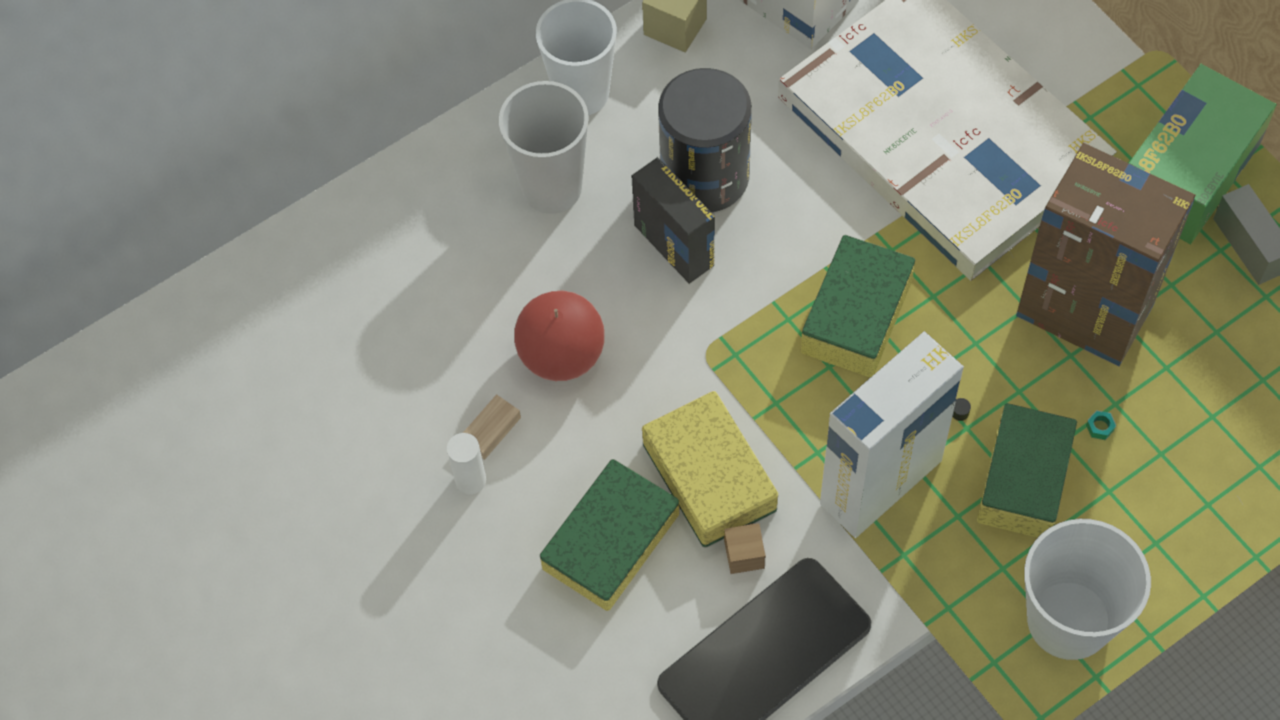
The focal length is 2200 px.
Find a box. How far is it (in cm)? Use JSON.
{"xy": [1205, 141], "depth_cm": 175.9}
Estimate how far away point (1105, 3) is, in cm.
227.9
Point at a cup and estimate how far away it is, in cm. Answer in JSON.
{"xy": [543, 131], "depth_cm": 180.1}
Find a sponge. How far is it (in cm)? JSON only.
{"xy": [857, 305], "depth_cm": 172.9}
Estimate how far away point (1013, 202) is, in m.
1.779
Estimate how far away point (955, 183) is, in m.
1.789
